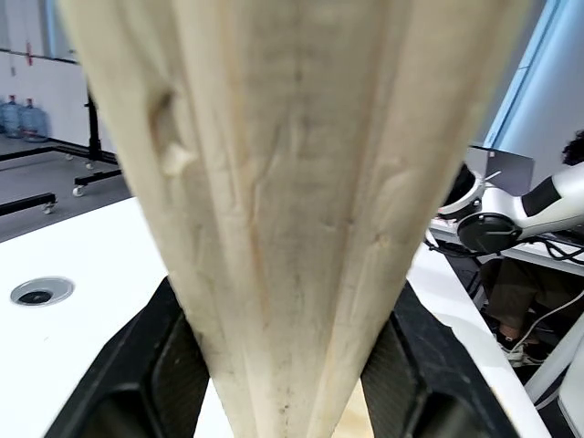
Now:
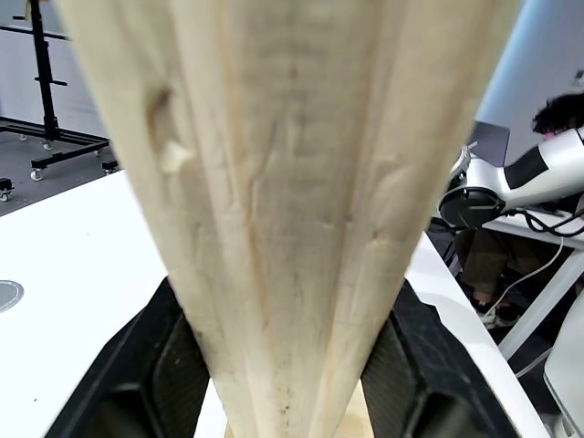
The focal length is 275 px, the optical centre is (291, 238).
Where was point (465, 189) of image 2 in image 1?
[481, 214]
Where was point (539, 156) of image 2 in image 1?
[552, 185]
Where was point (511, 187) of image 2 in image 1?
[527, 215]
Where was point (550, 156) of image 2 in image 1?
[564, 185]
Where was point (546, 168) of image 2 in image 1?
[559, 197]
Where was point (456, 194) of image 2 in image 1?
[473, 220]
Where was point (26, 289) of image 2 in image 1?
[76, 286]
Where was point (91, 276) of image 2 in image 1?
[132, 279]
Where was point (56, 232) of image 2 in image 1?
[102, 239]
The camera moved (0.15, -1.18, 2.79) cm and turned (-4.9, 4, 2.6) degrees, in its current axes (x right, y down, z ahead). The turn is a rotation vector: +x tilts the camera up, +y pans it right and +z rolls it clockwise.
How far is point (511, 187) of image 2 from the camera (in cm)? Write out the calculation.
In image 1: (527, 215)
Lens distortion: small
With the camera's turn undone = (527, 215) rotated by (4.9, -4, -2.6) degrees = (496, 183)
Shift in x = 496 − 511 = -15 px
Pixels from centre = 496 − 291 = 205 px
Depth = (focal length × move right − pixels from centre × move ahead) ÷ shift = (275 × 0.15 − 205 × 2.79) ÷ (-15) = (41.25 − 571.95) ÷ (-15) = -530.7 ÷ (-15) = 35.4 cm
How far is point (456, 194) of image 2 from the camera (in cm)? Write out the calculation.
In image 1: (473, 220)
Lens distortion: small
With the camera's turn undone = (473, 220) rotated by (4.9, -4, -2.6) degrees = (447, 190)
Shift in x = 447 − 456 = -9 px, too small to triangulate
Estimated depth ≈ 35.7 cm
